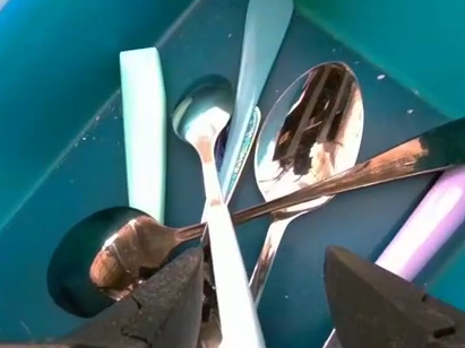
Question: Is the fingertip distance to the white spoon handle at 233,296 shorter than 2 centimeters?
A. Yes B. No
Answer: B

